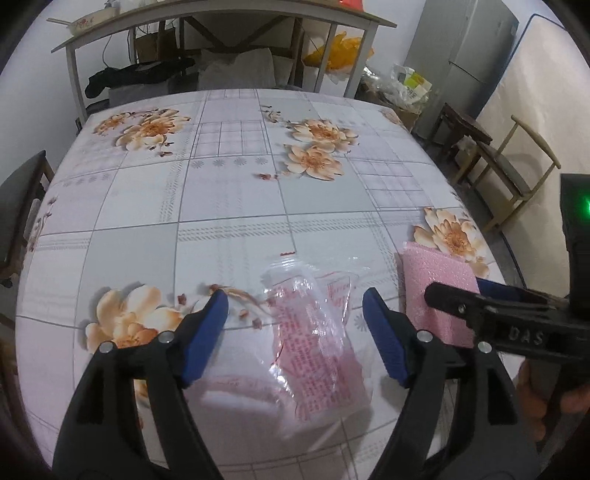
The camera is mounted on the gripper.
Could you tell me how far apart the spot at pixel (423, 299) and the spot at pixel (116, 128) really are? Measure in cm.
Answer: Estimated: 48.7 centimeters.
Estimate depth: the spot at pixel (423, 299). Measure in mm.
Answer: Somewhere near 149 millimeters.
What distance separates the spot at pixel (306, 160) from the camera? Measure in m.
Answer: Close to 0.266 meters.
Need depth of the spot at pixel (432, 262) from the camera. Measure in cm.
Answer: 17.0 centimeters from the camera.
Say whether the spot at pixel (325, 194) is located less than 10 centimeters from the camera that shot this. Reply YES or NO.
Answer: NO
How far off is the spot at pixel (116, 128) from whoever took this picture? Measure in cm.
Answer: Around 26.7 centimeters.
